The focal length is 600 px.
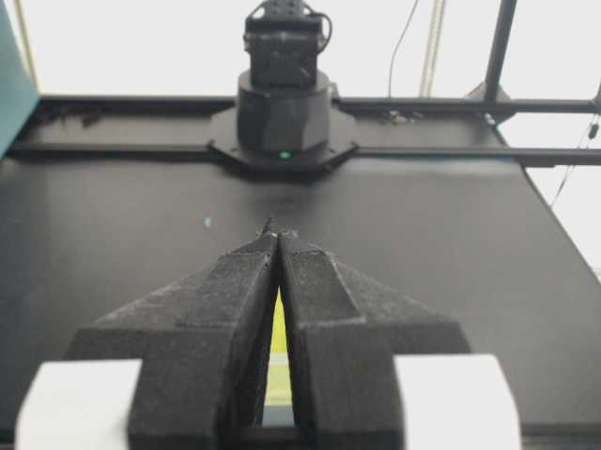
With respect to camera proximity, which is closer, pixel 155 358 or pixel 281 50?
pixel 155 358

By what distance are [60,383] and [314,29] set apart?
726 millimetres

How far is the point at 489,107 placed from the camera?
105.9cm

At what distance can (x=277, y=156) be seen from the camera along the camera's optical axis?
0.84 m

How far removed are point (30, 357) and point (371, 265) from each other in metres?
0.07

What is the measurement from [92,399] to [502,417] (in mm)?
62

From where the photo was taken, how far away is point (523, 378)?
0.09 meters

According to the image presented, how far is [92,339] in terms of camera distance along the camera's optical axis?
3.57 inches

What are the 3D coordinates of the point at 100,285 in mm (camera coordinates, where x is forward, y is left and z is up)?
(609, 193, -66)

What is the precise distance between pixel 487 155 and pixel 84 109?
685mm

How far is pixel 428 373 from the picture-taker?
0.09 m

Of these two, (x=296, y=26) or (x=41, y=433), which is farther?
(x=296, y=26)

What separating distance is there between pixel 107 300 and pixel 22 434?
0.03 metres

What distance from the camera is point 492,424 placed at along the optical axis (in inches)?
3.40

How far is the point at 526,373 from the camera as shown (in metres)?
0.09

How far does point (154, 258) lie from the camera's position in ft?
2.15

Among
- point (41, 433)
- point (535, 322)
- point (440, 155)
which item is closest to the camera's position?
point (41, 433)

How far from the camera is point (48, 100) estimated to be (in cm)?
105.2

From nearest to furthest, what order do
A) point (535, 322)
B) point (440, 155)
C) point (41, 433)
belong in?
point (41, 433), point (535, 322), point (440, 155)

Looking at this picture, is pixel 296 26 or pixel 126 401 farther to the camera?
pixel 296 26

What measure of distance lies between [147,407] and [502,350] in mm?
54

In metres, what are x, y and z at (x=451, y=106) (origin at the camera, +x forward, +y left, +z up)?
(1.062, -0.287, 0.205)

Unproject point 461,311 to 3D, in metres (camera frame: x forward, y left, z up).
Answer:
(0.100, -0.029, -0.015)
